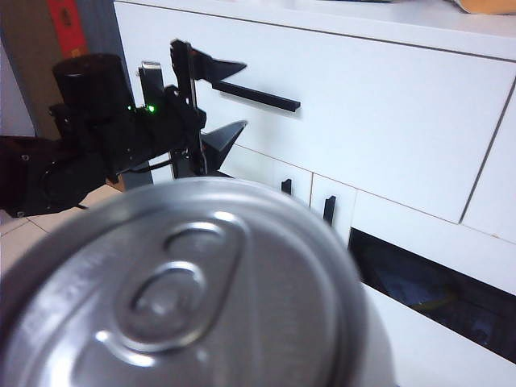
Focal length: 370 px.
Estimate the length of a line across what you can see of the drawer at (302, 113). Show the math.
Real size ≈ 18.9 cm
Edges: (294, 164), (317, 32)
Size in pixels = sqrt((317 - 294)^2 + (164 - 32)^2) = 134 px
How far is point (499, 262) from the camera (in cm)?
43.3
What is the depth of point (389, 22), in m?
0.379
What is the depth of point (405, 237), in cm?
49.9
